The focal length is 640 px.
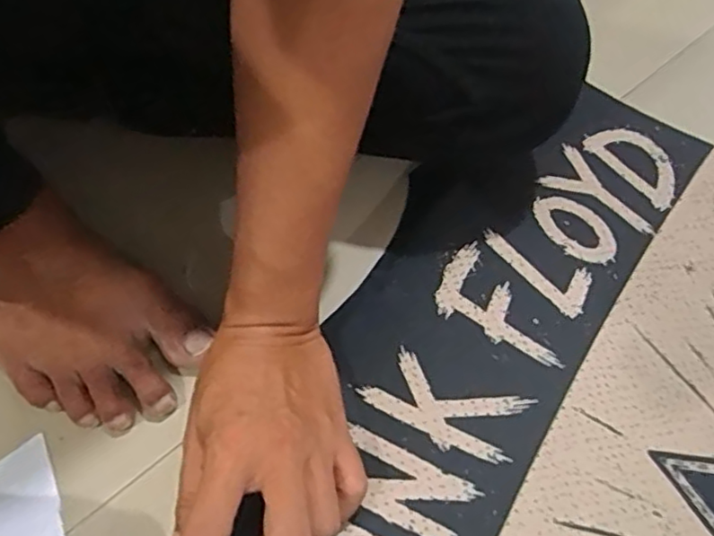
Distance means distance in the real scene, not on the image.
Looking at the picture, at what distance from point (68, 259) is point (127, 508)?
15.4 centimetres

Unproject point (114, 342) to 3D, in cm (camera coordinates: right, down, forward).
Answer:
(-14.7, 4.6, 40.9)

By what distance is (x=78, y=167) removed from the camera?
49.1 cm

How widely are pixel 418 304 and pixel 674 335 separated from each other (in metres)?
0.18

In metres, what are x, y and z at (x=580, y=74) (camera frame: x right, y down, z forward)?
(0.144, -0.123, 0.393)

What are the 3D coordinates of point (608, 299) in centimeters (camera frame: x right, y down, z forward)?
(18.1, 2.3, 44.1)

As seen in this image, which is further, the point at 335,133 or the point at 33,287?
the point at 33,287

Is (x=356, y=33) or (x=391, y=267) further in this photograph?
(x=391, y=267)

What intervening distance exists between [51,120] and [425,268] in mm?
289

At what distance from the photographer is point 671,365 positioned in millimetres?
411

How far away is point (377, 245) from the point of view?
18.49 inches

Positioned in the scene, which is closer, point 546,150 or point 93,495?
point 93,495

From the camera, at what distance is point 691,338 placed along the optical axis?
41.9cm

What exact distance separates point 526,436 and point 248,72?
0.27 metres

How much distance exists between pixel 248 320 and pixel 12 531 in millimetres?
177

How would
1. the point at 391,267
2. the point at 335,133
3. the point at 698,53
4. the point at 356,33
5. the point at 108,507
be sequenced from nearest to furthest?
the point at 356,33 → the point at 335,133 → the point at 108,507 → the point at 391,267 → the point at 698,53

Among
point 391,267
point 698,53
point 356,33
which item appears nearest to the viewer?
point 356,33

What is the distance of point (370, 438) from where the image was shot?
0.40 m

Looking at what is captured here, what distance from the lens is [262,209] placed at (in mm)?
351

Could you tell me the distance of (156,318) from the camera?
1.365ft

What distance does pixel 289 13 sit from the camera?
11.54 inches

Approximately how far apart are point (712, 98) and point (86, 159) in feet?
2.18

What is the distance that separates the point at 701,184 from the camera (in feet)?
1.57
